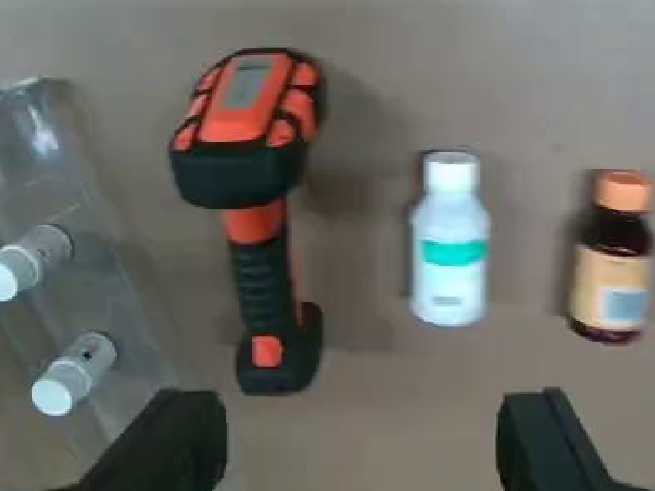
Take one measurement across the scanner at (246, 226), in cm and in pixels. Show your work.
Real size ≈ 19.9 cm
Opposite edges: (244, 393), (249, 49)
Apparent size = √((249 − 244)² + (393 − 49)²) = 344 px
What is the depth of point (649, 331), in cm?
42.9
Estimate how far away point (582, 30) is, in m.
0.367
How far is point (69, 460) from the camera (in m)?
0.500
